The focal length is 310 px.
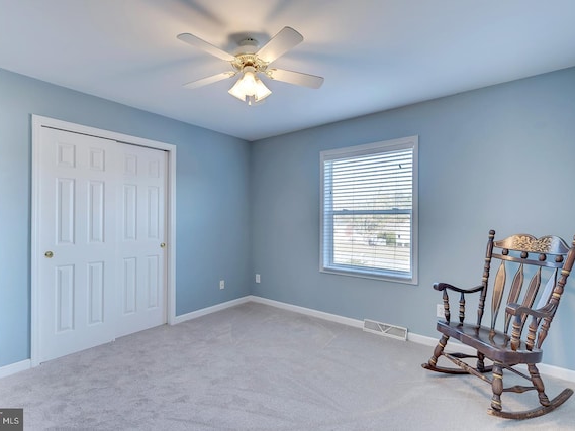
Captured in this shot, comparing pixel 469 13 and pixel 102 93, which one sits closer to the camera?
pixel 469 13

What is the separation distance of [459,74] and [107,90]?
3008mm

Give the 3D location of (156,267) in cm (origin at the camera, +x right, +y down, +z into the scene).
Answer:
(-149, 60, 347)

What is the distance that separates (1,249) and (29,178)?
1.97 feet

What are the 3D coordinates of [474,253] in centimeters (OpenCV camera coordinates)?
(168, 35, 285)

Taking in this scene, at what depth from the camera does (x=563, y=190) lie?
2479 mm

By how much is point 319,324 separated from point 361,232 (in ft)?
3.81

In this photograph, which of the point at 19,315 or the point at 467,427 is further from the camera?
the point at 19,315

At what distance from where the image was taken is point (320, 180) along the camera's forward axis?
3878 mm

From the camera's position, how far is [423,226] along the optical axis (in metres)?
3.13

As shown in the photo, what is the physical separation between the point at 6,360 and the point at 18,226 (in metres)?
1.05

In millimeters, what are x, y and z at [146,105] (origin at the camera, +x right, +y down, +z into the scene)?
(-1454, -1130, 3138)

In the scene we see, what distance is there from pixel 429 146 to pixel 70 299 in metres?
3.66

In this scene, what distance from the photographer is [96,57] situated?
2182 millimetres

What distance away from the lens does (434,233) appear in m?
3.07

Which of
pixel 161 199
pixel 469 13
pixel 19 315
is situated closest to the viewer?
pixel 469 13

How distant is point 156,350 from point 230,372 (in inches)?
33.5

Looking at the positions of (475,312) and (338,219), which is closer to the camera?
(475,312)

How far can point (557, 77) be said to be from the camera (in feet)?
8.18

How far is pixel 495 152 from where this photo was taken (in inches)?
108

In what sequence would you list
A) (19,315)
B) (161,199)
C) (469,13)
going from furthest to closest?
(161,199), (19,315), (469,13)

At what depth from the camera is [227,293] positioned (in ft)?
14.0

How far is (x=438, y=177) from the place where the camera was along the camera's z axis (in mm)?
3051
